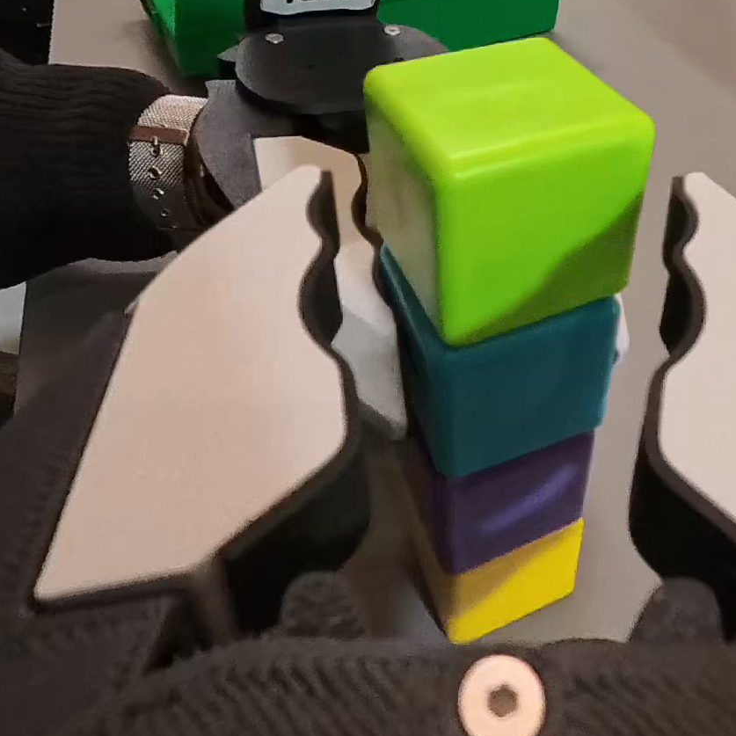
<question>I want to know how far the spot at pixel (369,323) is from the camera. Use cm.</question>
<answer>around 15.7 centimeters</answer>
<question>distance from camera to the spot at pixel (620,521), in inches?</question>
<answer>around 9.7 inches</answer>
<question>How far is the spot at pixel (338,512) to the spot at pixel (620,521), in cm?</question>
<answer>around 19.2 centimeters</answer>
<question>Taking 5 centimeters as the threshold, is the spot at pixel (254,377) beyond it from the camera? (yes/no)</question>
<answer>yes</answer>
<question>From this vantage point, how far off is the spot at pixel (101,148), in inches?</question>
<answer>around 11.6 inches</answer>
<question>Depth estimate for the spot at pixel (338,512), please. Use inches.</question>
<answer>around 3.1 inches</answer>
